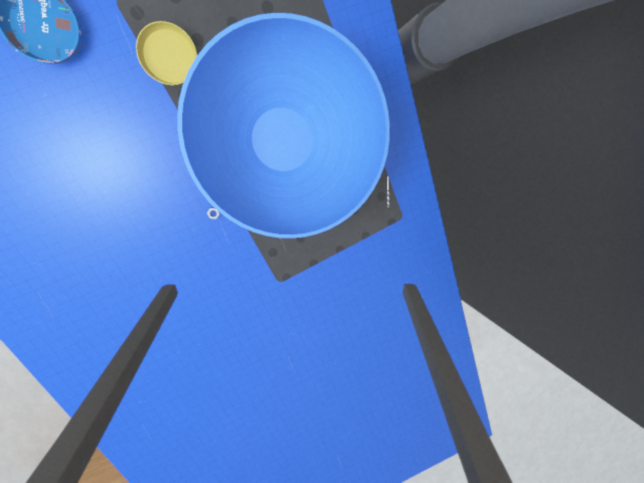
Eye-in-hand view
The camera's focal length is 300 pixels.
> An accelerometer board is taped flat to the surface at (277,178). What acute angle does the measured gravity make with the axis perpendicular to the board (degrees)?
~38 deg
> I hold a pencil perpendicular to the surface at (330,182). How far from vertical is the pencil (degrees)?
~50 deg
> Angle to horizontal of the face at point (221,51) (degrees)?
~77 deg
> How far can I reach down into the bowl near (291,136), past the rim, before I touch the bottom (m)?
~0.112 meters
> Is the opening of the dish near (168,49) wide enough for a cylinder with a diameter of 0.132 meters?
No
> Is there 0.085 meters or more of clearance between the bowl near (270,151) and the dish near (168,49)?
No
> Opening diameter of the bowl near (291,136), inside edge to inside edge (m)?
~0.239 meters
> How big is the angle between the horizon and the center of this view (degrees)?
~70 deg
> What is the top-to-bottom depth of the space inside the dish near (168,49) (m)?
~0.012 meters
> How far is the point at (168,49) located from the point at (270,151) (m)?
~0.181 meters
